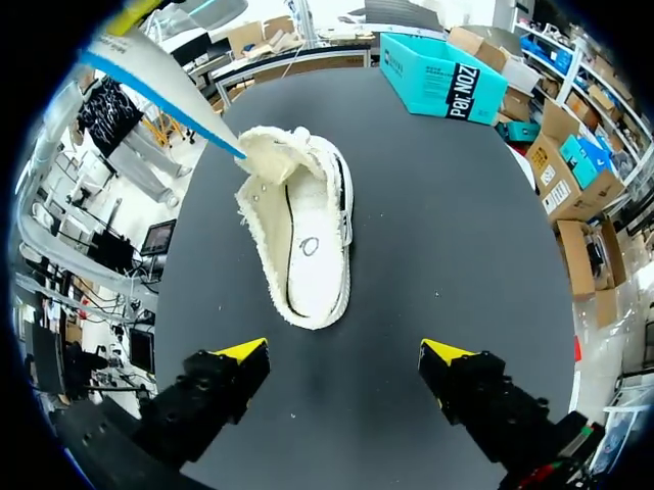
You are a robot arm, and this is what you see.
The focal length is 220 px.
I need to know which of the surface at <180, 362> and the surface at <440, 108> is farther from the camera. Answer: surface at <440, 108>
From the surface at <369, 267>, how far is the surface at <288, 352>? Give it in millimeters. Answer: 134
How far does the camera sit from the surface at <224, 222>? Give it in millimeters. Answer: 290
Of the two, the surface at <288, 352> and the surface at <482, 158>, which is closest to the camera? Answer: surface at <288, 352>
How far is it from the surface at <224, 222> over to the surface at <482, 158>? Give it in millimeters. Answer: 466
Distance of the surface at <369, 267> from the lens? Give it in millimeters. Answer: 247
